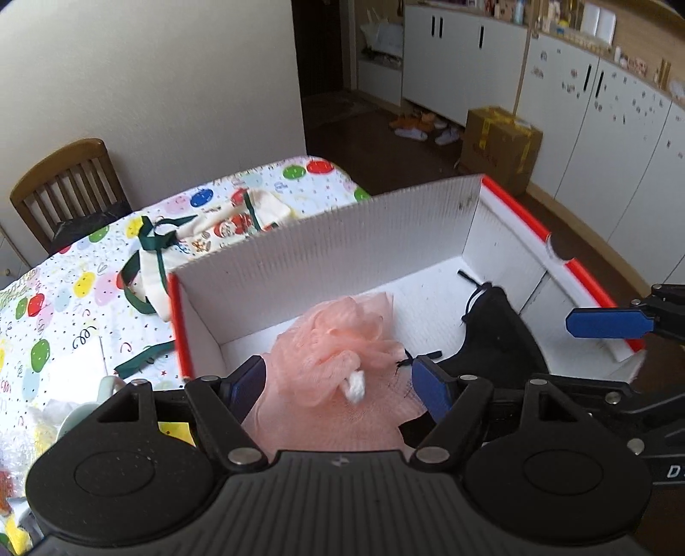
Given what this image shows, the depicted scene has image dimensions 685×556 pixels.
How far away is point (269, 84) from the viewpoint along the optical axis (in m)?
0.938

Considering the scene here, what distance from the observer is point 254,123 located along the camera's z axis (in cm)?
101.8

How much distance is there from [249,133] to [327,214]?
3.304 ft

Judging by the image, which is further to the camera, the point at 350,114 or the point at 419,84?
the point at 350,114

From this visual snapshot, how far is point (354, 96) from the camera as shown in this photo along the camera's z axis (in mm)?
2476

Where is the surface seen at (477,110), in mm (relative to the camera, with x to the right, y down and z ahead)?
(708, -895, 1358)

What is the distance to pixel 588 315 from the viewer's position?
14.3cm

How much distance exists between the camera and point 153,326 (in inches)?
11.26

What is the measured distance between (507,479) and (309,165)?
463 millimetres

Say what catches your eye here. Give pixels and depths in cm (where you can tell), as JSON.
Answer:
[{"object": "white corrugated box", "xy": [342, 239], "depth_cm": 24.3}, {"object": "balloon-print cloth", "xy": [64, 273], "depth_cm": 34.0}, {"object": "pink mesh bath pouf", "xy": [338, 347]}, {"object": "cream drawstring bag", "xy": [223, 226], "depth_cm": 35.0}]

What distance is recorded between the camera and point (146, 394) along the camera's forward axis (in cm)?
7.8

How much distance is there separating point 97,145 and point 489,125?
1.604 m

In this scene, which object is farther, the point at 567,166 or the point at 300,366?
the point at 567,166

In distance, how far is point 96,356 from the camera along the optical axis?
262 mm

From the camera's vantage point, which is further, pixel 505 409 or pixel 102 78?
pixel 102 78

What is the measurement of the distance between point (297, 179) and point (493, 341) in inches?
13.31

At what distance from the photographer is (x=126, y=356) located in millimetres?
265

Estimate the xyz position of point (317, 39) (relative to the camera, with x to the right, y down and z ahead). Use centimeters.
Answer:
(-17.9, -204.3, 208.5)
